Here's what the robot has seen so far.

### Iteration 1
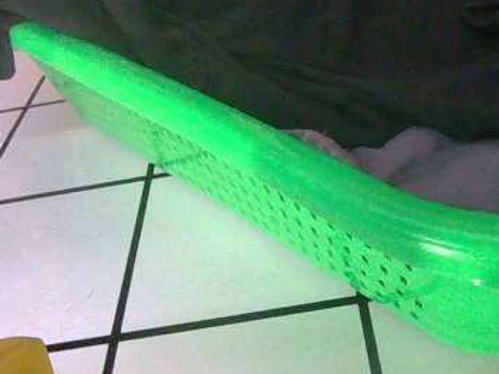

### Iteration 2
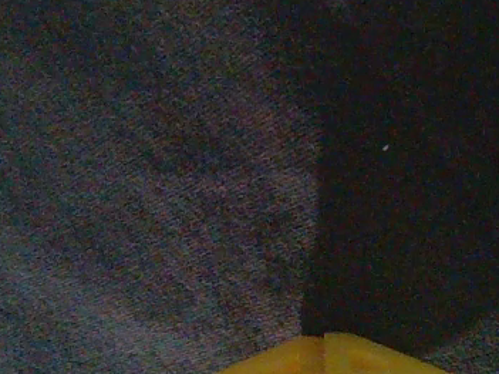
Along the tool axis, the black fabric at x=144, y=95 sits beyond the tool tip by 1.2 cm.
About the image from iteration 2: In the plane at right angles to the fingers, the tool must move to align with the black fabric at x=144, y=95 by 2.8 cm left and 4.3 cm up.
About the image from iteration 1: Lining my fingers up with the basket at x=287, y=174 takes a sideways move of 0.9 cm left.
